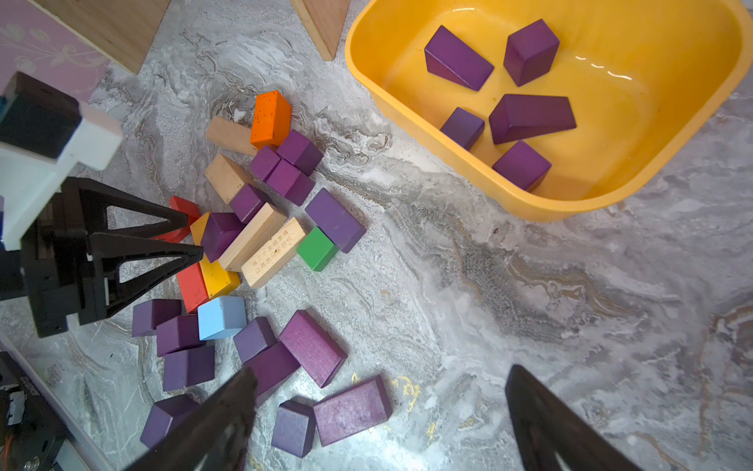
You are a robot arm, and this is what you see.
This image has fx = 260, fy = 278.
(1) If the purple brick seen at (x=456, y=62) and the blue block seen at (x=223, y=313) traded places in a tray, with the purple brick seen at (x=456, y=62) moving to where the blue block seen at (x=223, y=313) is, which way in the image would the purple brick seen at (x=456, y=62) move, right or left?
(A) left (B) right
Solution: A
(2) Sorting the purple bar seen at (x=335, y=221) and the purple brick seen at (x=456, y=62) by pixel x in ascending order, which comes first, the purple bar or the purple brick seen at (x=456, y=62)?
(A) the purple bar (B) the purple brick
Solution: A
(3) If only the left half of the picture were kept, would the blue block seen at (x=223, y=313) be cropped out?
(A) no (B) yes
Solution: A
